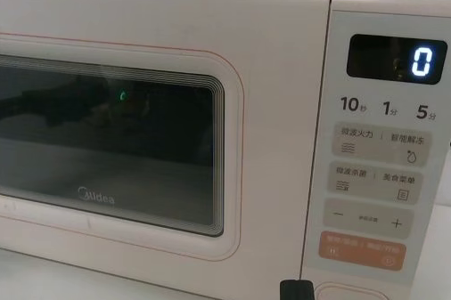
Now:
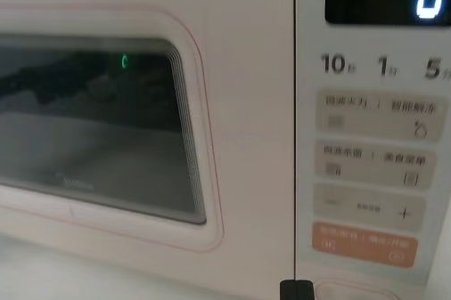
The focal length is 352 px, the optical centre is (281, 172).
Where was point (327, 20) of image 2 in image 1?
[347, 73]
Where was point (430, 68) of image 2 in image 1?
[420, 111]
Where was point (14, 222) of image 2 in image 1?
[21, 234]
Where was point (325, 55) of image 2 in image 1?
[344, 97]
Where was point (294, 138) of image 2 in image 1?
[313, 160]
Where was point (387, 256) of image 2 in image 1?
[381, 261]
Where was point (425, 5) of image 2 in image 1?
[418, 68]
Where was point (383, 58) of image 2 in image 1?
[387, 102]
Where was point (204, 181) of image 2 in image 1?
[228, 195]
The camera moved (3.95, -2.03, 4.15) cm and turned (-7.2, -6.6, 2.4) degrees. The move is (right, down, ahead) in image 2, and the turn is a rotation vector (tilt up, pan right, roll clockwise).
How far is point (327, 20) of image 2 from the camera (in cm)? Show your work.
Match in image 1: (347, 73)
Lens distortion: small
Corrected for the turn = (347, 73) rotated by (7.2, 6.6, -2.4) degrees = (389, 16)
Disparity in x = 389 − 327 = 62 px
Pixels from centre = 389 − 281 = 108 px
Depth = (focal length × move right − pixels from centre × move ahead) / disparity = (352 × 3.95 − 108 × 4.15) / 62 = (1390.4 − 448.2) / 62 = 942.2 / 62 = 15.2 cm
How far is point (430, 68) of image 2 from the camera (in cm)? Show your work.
Match in image 1: (420, 111)
Lens distortion: small
Corrected for the turn = (420, 111) rotated by (7.2, 6.6, -2.4) degrees = (471, 52)
Disparity in x = 471 − 430 = 41 px
Pixels from centre = 471 − 281 = 190 px
Depth = (focal length × move right − pixels from centre × move ahead) / disparity = (352 × 3.95 − 190 × 4.15) / 41 = (1390.4 − 788.5) / 41 = 601.9 / 41 = 14.7 cm
